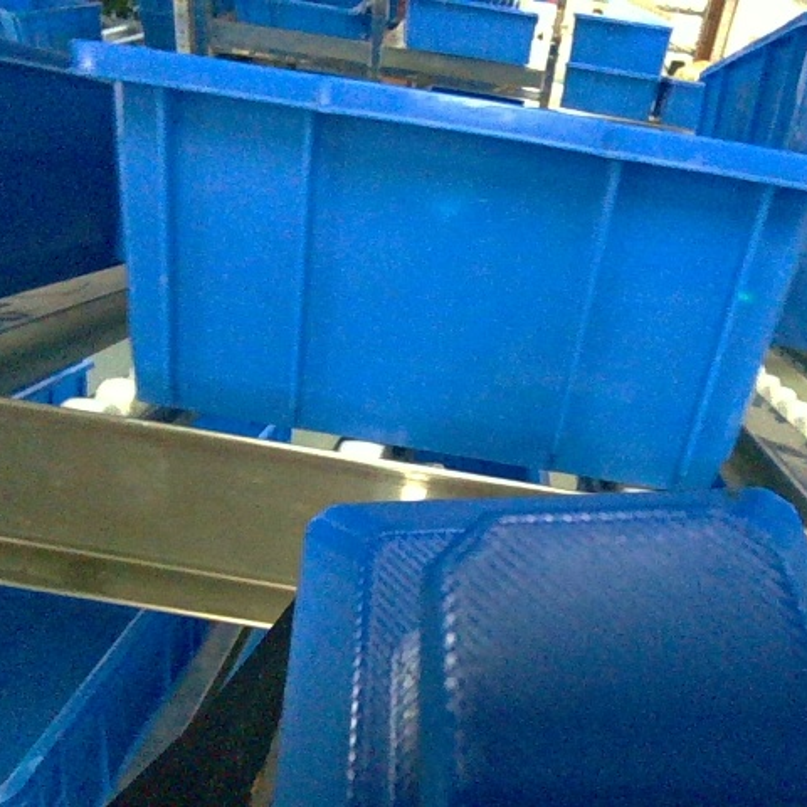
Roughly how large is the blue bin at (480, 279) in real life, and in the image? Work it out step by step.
Actual size ≈ 29.7 cm
Endpoints: (124, 223), (772, 326)
Size in the image = √((772 - 124)² + (326 - 223)²) = 656 px
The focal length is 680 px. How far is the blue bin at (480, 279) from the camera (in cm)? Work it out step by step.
Distance from the camera = focal length · actual size / size in the image = 680 · 29.7 / 656 = 30.8 cm
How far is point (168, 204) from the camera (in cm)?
30.2
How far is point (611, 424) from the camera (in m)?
0.33
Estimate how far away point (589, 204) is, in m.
0.29
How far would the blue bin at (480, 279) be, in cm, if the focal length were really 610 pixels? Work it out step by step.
Distance from the camera = focal length · actual size / size in the image = 610 · 29.7 / 656 = 27.6 cm
